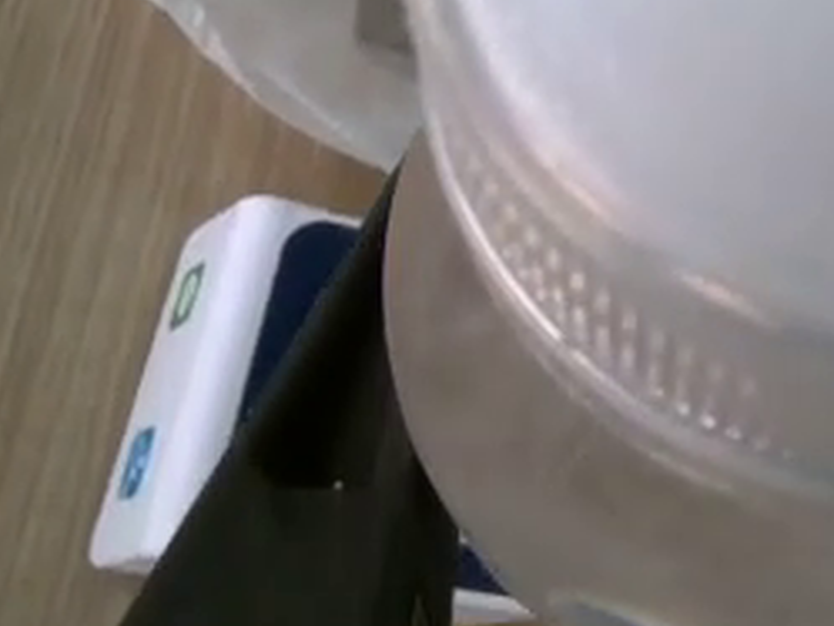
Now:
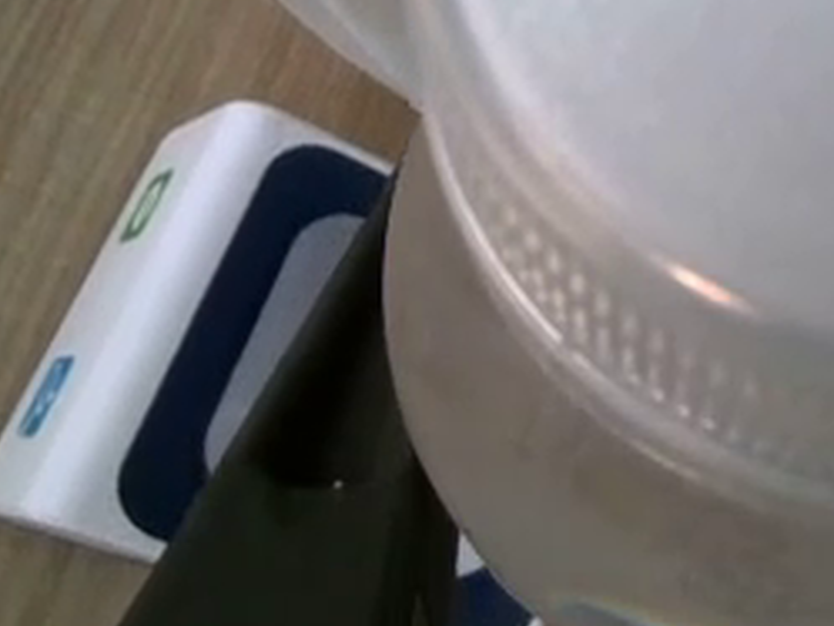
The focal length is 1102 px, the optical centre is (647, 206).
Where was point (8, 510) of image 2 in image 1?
[123, 563]
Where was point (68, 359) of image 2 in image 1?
[149, 430]
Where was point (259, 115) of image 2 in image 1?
[267, 205]
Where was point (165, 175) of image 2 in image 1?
[198, 268]
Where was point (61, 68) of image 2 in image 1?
[92, 196]
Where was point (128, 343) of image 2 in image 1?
[199, 405]
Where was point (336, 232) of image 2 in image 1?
hidden
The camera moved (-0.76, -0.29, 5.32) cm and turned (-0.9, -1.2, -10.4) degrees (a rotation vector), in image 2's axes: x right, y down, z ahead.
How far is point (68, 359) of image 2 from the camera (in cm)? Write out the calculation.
Same point in image 1: (149, 430)
Lens distortion: small
Without the rotation = (149, 430) rotated by (0.9, 1.2, 10.4) degrees = (147, 320)
Shift in x = 147 − 68 = 79 px
Pixels from centre = 147 − 647 = -500 px
Depth = (focal length × move right − pixels from centre × move ahead) ÷ shift = (1102 × (-0.76) − (-500) × 5.32) ÷ 79 = (-837.52 − (-2660)) ÷ 79 = 1822.48 ÷ 79 = 23.1 cm
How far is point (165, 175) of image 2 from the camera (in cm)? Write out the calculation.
Same point in image 1: (198, 268)
Lens distortion: small
Without the rotation = (198, 268) rotated by (0.9, 1.2, 10.4) degrees = (222, 171)
Shift in x = 222 − 165 = 57 px
Pixels from centre = 222 − 647 = -425 px
Depth = (focal length × move right − pixels from centre × move ahead) ÷ shift = (1102 × (-0.76) − (-425) × 5.32) ÷ 57 = (-837.52 − (-2261)) ÷ 57 = 1423.48 ÷ 57 = 25.0 cm
